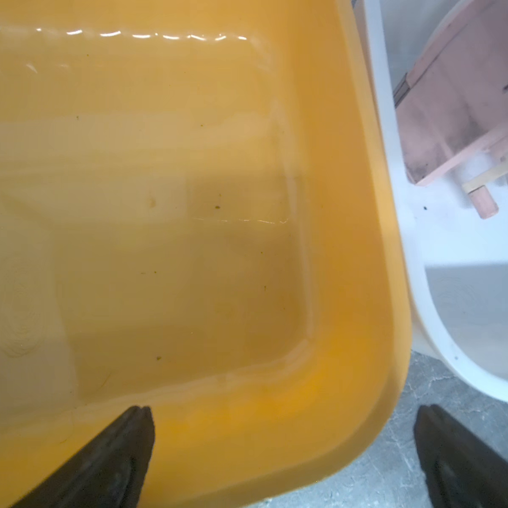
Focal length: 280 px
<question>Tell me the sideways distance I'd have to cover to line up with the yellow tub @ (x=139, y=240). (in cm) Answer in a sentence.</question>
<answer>Taken left-right from the claw, the yellow tub @ (x=139, y=240) is located 8.2cm left.</answer>
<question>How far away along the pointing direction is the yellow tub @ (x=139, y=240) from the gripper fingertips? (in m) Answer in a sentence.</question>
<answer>The forward distance from the fingertips along the gripper's axis to the yellow tub @ (x=139, y=240) is 0.088m.</answer>
